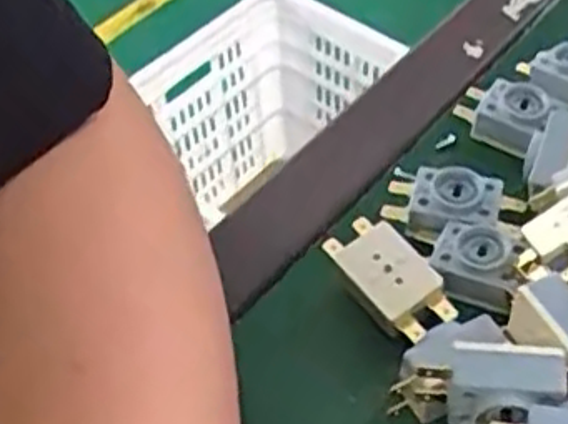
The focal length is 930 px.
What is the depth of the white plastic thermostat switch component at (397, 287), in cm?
36.0
